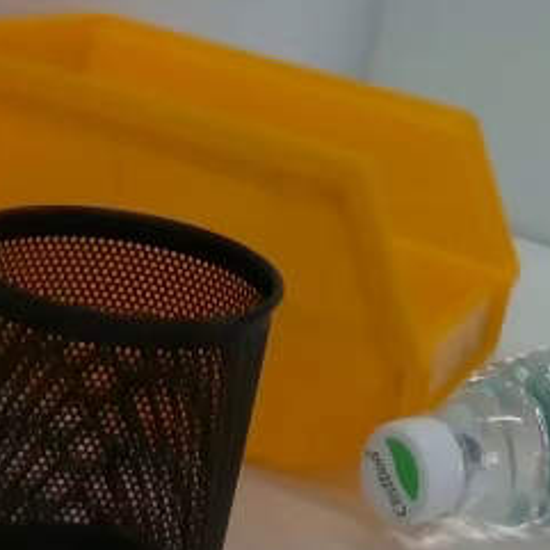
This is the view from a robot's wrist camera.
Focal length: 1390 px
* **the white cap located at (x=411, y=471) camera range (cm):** 43.5
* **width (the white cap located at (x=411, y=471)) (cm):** 3.3
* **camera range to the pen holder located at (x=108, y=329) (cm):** 31.9
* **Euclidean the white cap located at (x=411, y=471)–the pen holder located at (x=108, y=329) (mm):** 147
